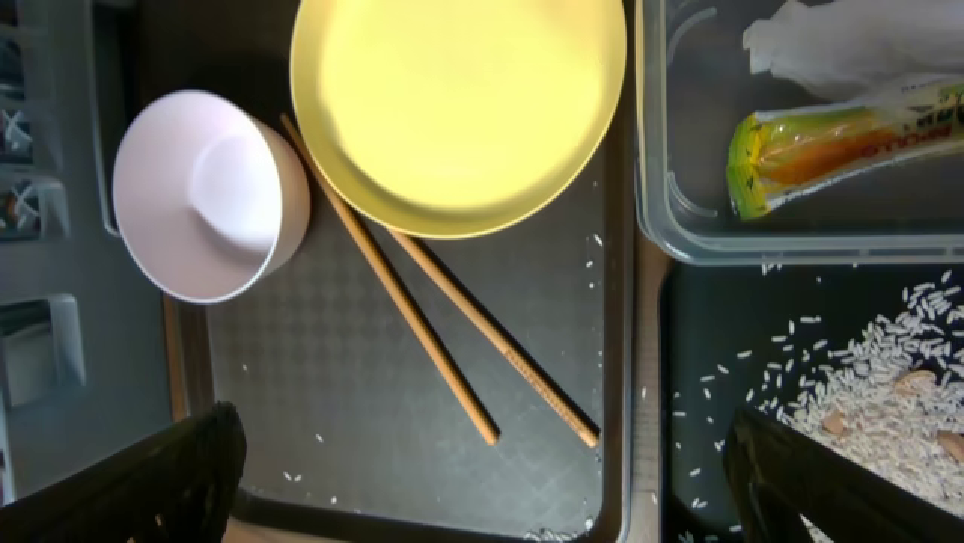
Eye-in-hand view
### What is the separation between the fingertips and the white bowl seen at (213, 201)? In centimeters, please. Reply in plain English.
Distance is 30.3 cm.

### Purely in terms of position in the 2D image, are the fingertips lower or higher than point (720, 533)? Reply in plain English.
The fingertips are higher in the 2D image.

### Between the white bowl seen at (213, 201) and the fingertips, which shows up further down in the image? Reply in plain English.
The fingertips are further down in the image.

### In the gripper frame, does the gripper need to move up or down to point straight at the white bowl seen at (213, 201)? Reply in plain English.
Move down.

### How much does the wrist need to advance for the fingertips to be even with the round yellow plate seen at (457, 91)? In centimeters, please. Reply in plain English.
Something like 21.8 cm.

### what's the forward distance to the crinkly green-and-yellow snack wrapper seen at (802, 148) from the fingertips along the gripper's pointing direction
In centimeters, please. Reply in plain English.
Around 15.0 cm forward.

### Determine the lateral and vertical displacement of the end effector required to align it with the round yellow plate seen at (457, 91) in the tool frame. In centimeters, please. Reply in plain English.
Shift 1.3 cm left and 4.8 cm up.

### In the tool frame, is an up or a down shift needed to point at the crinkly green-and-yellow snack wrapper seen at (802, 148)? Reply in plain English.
It's up in the gripper's frame.

